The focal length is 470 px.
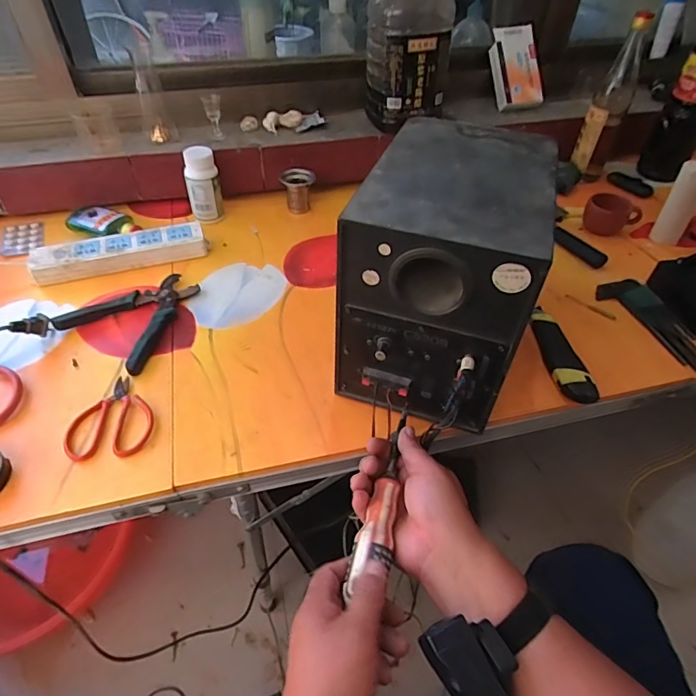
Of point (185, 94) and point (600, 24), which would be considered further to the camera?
point (600, 24)

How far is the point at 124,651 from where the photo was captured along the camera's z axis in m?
0.808

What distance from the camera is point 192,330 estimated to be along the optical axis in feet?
1.950

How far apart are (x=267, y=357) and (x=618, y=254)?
1.867 feet

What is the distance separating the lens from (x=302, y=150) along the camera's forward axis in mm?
765

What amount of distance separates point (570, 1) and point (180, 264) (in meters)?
0.813

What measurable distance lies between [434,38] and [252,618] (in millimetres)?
988

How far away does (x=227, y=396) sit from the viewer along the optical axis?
20.58 inches

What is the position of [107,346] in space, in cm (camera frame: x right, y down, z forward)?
(-29.1, -0.1, 57.2)

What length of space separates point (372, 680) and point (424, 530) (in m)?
0.110

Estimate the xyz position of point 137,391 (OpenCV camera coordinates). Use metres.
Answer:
(-0.232, 0.048, 0.517)

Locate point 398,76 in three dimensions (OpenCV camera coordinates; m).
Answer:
(0.077, -0.414, 0.719)

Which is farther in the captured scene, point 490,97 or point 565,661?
point 490,97

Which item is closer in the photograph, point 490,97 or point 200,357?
point 200,357

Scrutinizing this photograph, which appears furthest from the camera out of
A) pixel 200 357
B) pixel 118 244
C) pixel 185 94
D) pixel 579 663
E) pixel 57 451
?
pixel 185 94

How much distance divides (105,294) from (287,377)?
0.304 metres

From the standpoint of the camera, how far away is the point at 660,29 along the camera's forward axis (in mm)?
932

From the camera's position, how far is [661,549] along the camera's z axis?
0.870 meters

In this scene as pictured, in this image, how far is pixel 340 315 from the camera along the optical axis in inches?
17.32

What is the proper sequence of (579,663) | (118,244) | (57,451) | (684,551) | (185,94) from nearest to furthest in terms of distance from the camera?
(579,663)
(57,451)
(118,244)
(185,94)
(684,551)

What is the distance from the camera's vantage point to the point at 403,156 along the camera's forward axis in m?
0.450

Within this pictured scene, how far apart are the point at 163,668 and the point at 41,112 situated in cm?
93.3

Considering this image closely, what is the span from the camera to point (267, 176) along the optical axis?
0.792 m
